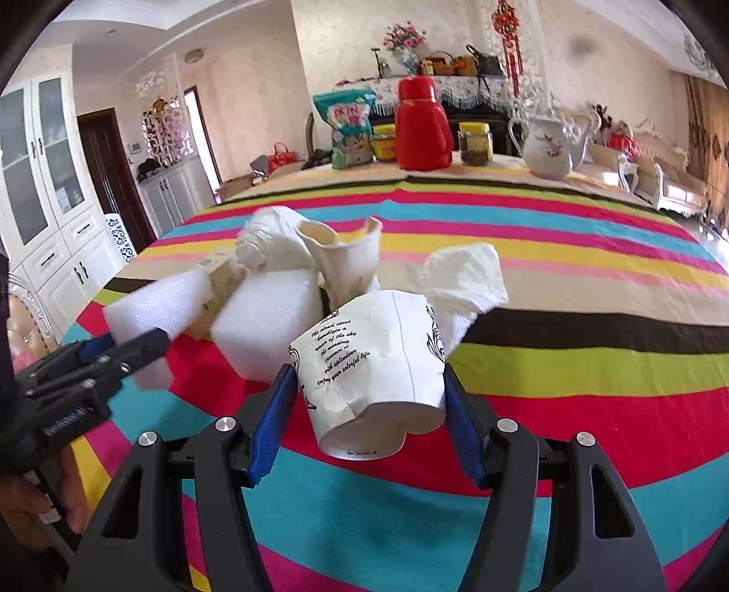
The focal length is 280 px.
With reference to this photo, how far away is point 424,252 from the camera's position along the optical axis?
297 mm

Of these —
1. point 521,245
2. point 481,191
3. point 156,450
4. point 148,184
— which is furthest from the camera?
point 148,184

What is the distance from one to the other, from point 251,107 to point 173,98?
1.226 meters

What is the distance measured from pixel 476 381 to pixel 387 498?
90 millimetres

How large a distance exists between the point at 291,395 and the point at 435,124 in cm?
61.7

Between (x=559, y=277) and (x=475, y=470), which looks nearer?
(x=475, y=470)

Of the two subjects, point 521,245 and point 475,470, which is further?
point 521,245

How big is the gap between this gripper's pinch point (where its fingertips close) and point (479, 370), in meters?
0.084

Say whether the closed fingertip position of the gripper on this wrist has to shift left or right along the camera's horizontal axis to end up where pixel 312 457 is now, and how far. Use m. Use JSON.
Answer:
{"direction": "left", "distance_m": 0.032}

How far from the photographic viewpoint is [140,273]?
42.9 centimetres

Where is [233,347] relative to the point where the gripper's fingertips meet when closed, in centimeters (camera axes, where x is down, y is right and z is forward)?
(-0.8, -8.1, 2.5)

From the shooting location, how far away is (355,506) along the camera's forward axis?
0.377 feet

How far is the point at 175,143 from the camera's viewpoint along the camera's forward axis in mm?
2333

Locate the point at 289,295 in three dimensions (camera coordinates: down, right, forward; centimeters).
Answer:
(-0.3, -4.7, 16.7)

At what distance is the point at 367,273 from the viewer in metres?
0.189

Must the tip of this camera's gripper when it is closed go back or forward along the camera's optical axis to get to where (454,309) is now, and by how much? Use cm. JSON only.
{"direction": "forward", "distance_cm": 2.2}

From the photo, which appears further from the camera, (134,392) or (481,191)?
(481,191)

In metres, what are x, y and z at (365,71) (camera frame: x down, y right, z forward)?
(-2.035, -0.013, 1.877)

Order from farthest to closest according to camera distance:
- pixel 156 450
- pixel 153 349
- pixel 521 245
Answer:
pixel 521 245 → pixel 153 349 → pixel 156 450

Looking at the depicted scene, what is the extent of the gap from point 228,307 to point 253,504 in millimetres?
123

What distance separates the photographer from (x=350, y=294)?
7.51 inches

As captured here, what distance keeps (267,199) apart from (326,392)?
61.8 centimetres

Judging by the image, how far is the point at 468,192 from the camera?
1.411 ft

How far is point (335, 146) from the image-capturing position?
0.678 meters

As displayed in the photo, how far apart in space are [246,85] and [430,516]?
440.6 cm

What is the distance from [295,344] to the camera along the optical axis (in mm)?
118

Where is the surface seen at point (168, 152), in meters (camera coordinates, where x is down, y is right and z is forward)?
(-1.765, -2.365, 2.373)
